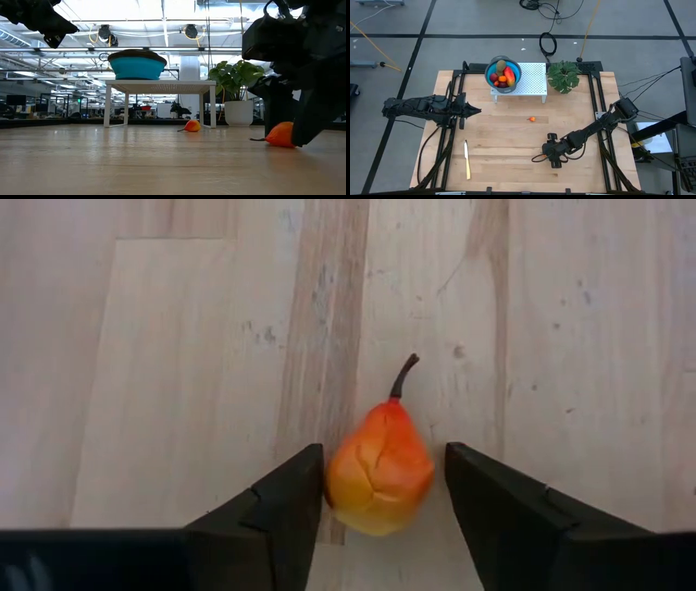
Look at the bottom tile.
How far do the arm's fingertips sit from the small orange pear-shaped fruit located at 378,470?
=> ~2.4 cm
